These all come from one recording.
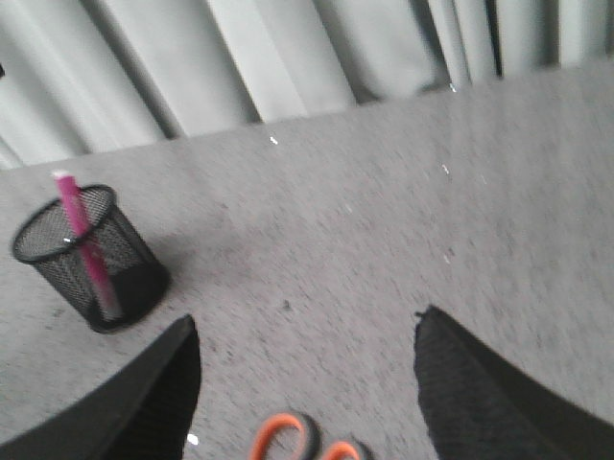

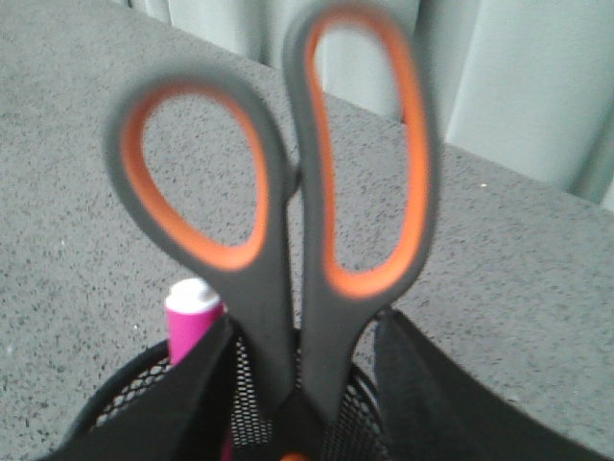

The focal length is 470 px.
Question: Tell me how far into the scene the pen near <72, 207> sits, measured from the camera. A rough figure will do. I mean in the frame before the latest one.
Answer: About 39 centimetres

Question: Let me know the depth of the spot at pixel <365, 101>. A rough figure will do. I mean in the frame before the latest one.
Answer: About 62 centimetres

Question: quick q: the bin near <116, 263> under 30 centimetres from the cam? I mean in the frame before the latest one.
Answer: Nope

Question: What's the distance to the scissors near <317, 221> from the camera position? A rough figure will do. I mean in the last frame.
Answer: About 10 centimetres

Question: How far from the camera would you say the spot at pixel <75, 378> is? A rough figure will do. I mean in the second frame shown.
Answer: About 23 centimetres

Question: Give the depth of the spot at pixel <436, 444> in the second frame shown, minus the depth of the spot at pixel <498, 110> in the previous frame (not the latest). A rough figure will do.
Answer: -42 centimetres

